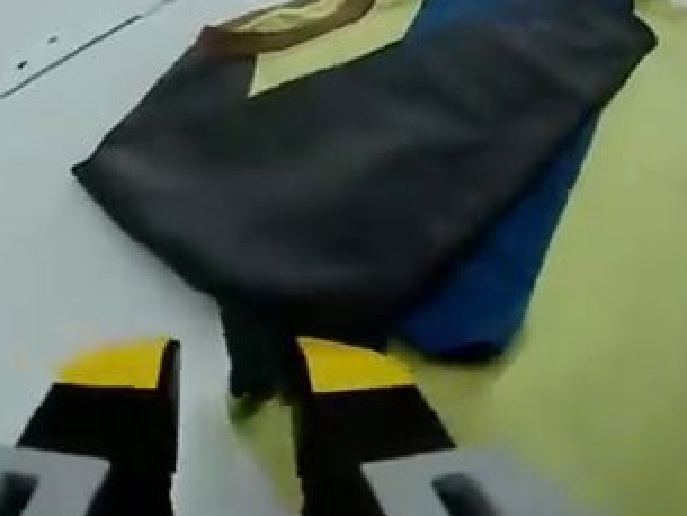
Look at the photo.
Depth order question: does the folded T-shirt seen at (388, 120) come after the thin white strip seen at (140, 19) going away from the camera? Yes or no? No.
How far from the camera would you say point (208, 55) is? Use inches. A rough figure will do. 10 in.
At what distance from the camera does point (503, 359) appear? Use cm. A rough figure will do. 14 cm.
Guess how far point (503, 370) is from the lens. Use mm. 141 mm.
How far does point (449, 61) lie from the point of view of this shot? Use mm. 225 mm.
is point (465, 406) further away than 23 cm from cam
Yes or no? No.
